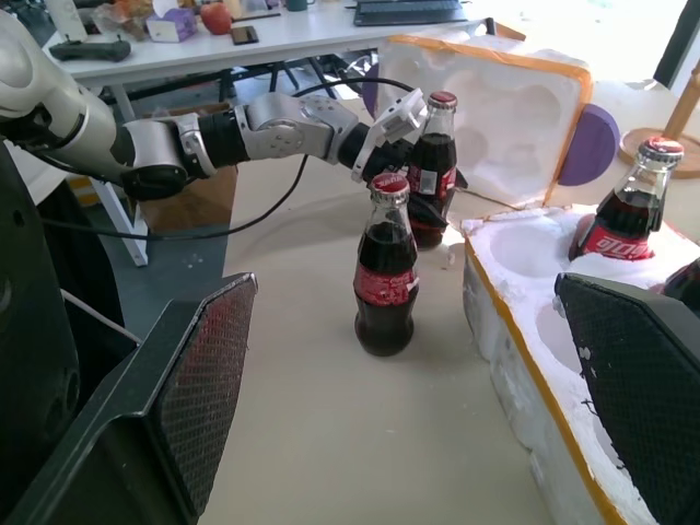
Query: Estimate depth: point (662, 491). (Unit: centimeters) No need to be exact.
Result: 7 centimeters
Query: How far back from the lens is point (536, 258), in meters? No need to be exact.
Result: 0.38 meters
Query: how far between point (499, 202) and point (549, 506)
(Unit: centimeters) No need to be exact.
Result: 37 centimeters
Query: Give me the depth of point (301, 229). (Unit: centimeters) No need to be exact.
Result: 56 centimeters
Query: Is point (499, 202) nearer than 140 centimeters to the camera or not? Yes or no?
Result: Yes
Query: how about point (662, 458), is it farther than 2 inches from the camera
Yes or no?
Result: Yes
